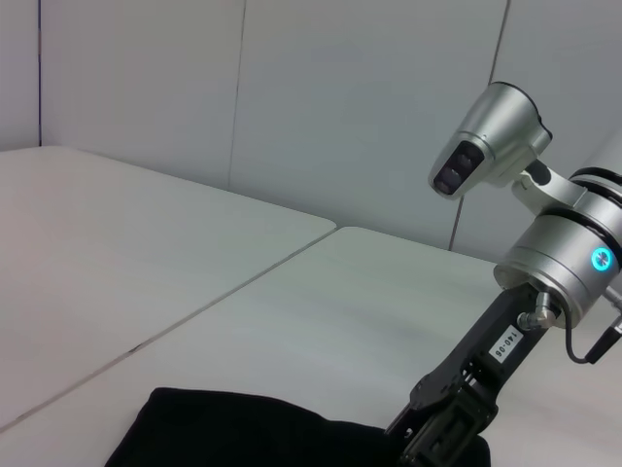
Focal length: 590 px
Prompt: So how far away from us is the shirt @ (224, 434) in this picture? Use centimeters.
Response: 39.6

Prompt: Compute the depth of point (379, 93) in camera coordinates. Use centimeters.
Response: 85.4

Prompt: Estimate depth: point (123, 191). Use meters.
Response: 0.889

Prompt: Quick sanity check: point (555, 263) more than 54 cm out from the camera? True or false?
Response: False.

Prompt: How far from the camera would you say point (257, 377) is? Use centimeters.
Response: 48.0

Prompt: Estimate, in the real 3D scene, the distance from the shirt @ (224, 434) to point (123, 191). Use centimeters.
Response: 57.4

